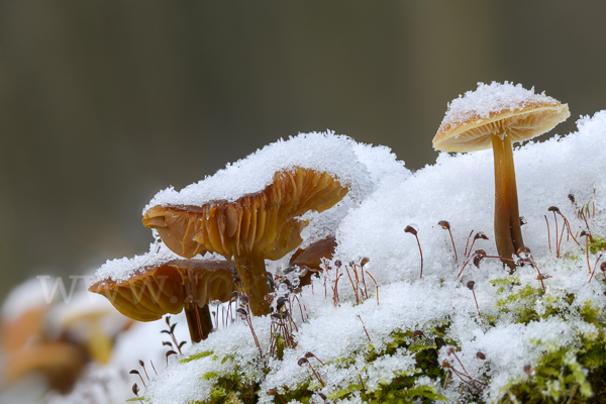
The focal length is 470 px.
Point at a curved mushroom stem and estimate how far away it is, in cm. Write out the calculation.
Position in the image: (506, 201)
Edges: (505, 133), (511, 273)
Apparent size = sqrt((511 - 505)^2 + (273 - 133)^2) = 140 px
Actual size: about 2.6 cm
Depth = focal length * actual size / apparent size = 470 * 2.6 / 140 = 8.7 cm
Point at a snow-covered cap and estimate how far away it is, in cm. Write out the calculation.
Position in the image: (497, 116)
Edges: (437, 129), (567, 104)
Apparent size = sqrt((567 - 437)^2 + (129 - 104)^2) = 132 px
Actual size: about 2.2 cm
Depth = focal length * actual size / apparent size = 470 * 2.2 / 132 = 7.8 cm
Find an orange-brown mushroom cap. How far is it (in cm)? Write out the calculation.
Position in the image: (247, 218)
Edges: (163, 238), (346, 192)
Apparent size = sqrt((346 - 163)^2 + (238 - 192)^2) = 189 px
Actual size: about 4.0 cm
Depth = focal length * actual size / apparent size = 470 * 4.0 / 189 = 9.9 cm
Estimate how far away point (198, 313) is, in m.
0.116
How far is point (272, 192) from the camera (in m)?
0.095
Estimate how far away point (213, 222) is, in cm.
9.6
